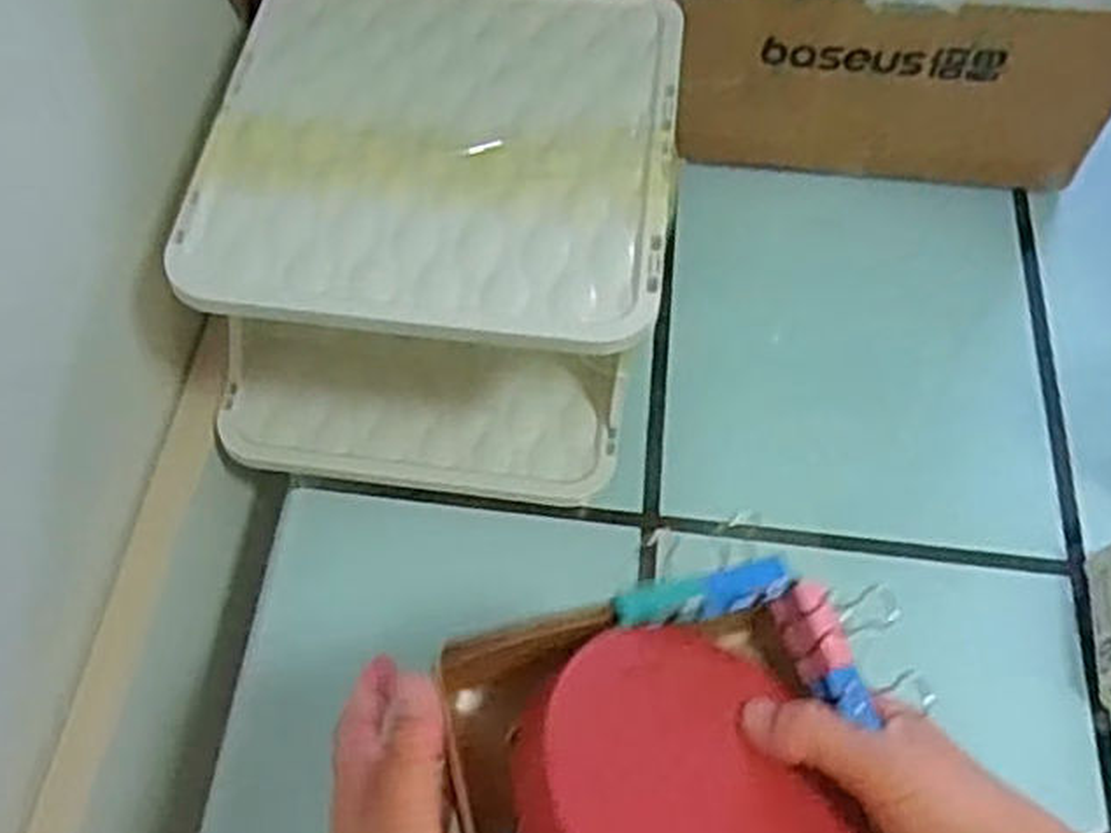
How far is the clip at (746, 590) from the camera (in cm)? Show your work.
Opposite edges: (701, 604), (793, 575)
True span ≈ 3.5 cm
Apparent span = √((793 − 701)² + (604 − 575)²) = 96 px
Focal length ≈ 1060 px
Depth = focal length × true span / apparent span = 1060 × 3.5 / 96 = 38.6 cm
